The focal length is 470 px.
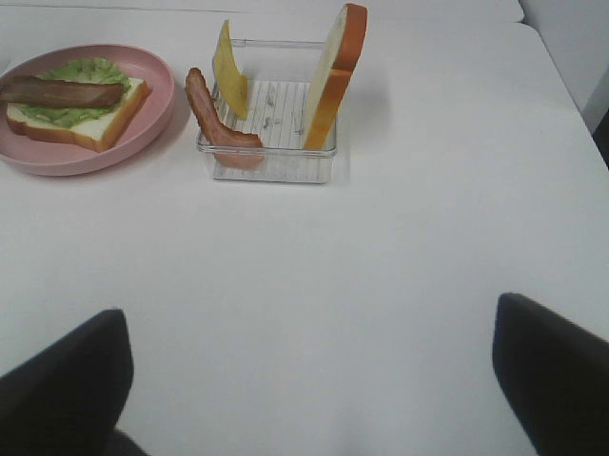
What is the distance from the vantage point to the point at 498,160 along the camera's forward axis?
0.504 meters

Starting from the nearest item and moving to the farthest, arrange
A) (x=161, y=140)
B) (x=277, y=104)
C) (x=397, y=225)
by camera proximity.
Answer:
(x=397, y=225)
(x=161, y=140)
(x=277, y=104)

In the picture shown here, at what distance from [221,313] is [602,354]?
0.329 m

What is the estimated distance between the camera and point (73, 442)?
0.091 metres

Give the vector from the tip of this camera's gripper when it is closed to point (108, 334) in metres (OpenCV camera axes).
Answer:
(-0.043, -0.004, -0.016)

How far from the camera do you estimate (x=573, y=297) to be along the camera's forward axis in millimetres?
397

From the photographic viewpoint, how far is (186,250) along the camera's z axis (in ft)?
1.400

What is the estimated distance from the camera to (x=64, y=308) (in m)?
0.389

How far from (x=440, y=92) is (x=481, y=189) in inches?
6.26

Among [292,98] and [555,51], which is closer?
[292,98]

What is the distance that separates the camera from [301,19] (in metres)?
0.685

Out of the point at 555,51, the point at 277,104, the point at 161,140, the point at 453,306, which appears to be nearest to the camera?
the point at 453,306

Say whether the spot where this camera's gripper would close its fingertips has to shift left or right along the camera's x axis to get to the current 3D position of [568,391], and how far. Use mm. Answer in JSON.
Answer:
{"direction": "right", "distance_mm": 49}

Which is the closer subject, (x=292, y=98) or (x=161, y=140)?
(x=161, y=140)

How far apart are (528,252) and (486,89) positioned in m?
0.242

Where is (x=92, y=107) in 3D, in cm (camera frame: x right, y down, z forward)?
(-22.5, -11.0, 51.0)

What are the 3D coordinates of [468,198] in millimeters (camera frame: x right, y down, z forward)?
(161, -13, 468)

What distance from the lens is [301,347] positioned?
1.205ft

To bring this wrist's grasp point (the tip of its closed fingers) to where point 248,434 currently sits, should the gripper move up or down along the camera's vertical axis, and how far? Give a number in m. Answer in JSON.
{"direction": "down", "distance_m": 0.122}

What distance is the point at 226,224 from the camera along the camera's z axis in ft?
1.463

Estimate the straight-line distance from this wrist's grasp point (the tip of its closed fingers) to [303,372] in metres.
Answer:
0.251

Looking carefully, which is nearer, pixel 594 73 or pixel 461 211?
pixel 461 211

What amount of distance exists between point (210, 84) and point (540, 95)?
0.397m

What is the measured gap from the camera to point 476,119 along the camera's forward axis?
0.545 m

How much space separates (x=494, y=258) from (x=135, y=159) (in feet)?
1.203

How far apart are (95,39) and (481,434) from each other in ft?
2.105

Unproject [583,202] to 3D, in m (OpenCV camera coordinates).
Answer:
(0.271, -0.008, 0.466)
